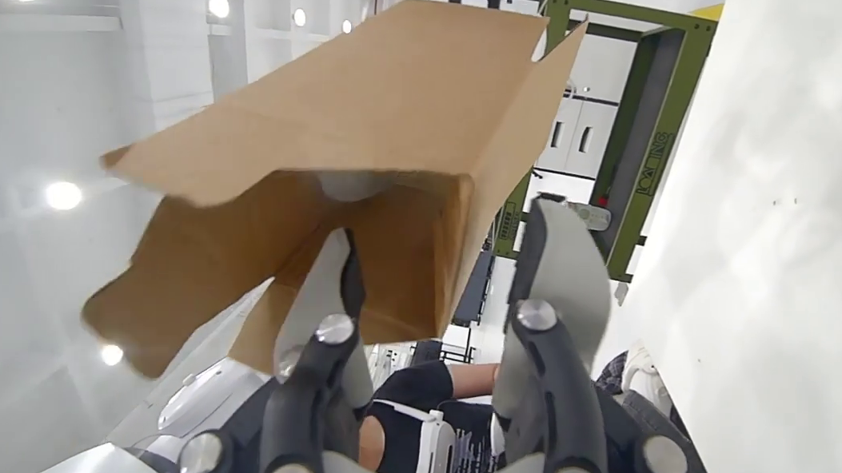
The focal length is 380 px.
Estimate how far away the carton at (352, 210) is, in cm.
13.1
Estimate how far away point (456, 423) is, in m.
0.793
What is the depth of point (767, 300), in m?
0.300
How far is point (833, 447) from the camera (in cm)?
21.8
